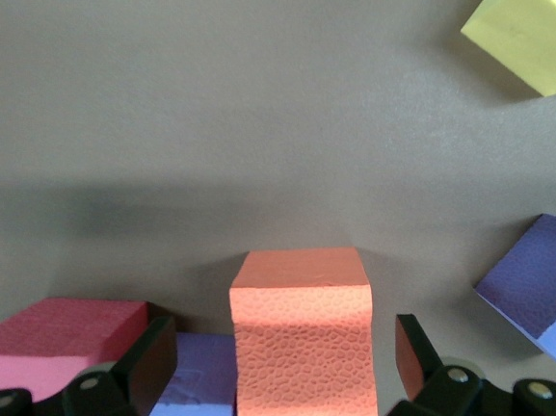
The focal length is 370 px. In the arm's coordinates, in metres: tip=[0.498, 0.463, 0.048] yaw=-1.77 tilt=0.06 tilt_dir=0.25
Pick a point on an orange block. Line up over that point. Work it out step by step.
Orange block: pixel (301, 334)
Spot straight below the gripper: (286, 322)
Offset right in the image ≈ 0.007 m
Offset up in the image ≈ 0.000 m
Image right, in the arm's axes = (cos(yaw), sin(yaw)) = (cos(-1.77), sin(-1.77)) = (-0.198, -0.980)
Image up, in the arm's axes = (-sin(yaw), cos(yaw)) = (0.980, -0.198)
Move = offset right · image right + offset up · image up = 0.007 · (-0.198, -0.980) + 0.000 · (0.980, -0.198) = (-0.001, -0.007) m
New position = tip + move = (0.498, 0.463) + (-0.001, -0.007) = (0.497, 0.456) m
Distance to move = √((-0.001)² + (-0.007)²) = 0.007 m
Lined up already (within 0.02 m)? 0.007 < 0.02, so yes
